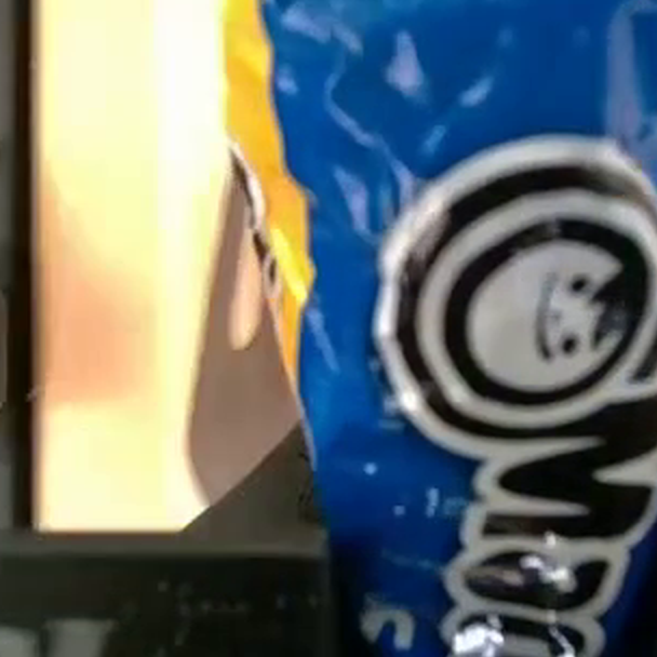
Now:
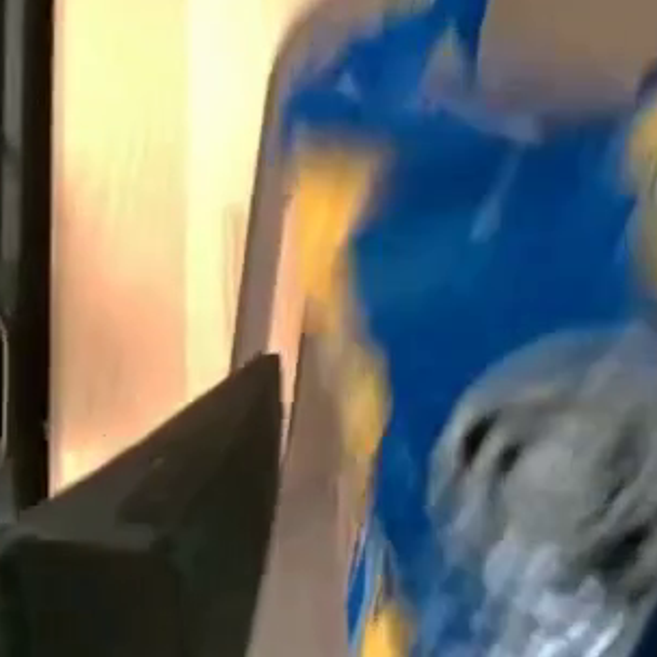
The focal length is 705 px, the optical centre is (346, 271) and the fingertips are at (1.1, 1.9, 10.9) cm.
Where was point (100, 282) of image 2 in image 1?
[81, 262]
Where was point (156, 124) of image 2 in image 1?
[132, 127]
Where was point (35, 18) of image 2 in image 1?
[20, 29]
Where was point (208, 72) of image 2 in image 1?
[176, 77]
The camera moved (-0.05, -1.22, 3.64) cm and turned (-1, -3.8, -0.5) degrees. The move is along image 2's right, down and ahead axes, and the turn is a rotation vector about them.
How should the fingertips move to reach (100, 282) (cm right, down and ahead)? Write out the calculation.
In image 1: (81, 262)
Lens distortion: small
With the camera's turn undone = (81, 262) rotated by (1, 3.8, 0.5) degrees = (133, 248)
Parallax in y = 248 - 282 = -34 px
Pixels from centre = 248 - 271 = -23 px
Depth = (focal length * move down - pixels from centre * move ahead) / parallax = (705 * (-1.22) - (-23) * 3.64) / (-34) = (-860.1 - (-83.72)) / (-34) = -776.38 / (-34) = 22.8 cm
Right of the camera = (x - centre x) * depth / focal length = (100 - 346) * 22.8 / 705 = -8.0 cm
Down from the camera = (y - centre y) * depth / focal length = (282 - 271) * 22.8 / 705 = 0.4 cm
Offset = (right, down, depth) - fingertips = (-8.0, 0.4, 22.8) - (1.1, 1.9, 10.9) = (-9.1, -1.5, 11.9) cm
Between the fingers? no
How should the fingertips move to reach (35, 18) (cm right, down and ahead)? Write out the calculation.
In image 1: (20, 29)
Lens distortion: small
With the camera's turn undone = (20, 29) rotated by (1, 3.8, 0.5) degrees = (75, 20)
Parallax in x = 75 - 35 = 40 px
Pixels from centre = 75 - 346 = -271 px
Depth = (focal length * move right - pixels from centre * move ahead) / parallax = (705 * (-0.05) - (-271) * 3.64) / 40 = (-35.25 - (-986.44)) / 40 = 951.19 / 40 = 23.8 cm
Right of the camera = (x - centre x) * depth / focal length = (35 - 346) * 23.8 / 705 = -10.5 cm
Down from the camera = (y - centre y) * depth / focal length = (18 - 271) * 23.8 / 705 = -8.5 cm
Offset = (right, down, depth) - fingertips = (-10.5, -8.5, 23.8) - (1.1, 1.9, 10.9) = (-11.6, -10.4, 12.9) cm
Between the fingers? no
